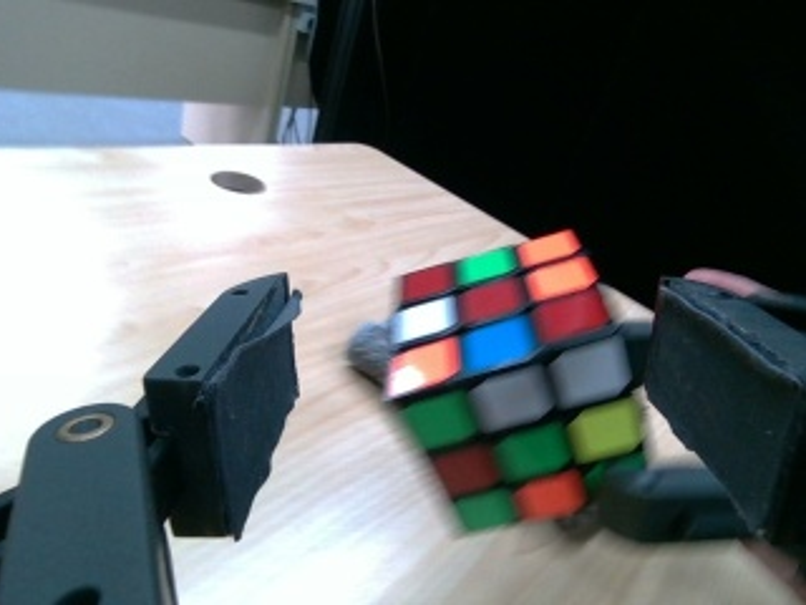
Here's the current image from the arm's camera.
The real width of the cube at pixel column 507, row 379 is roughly 60 millimeters.
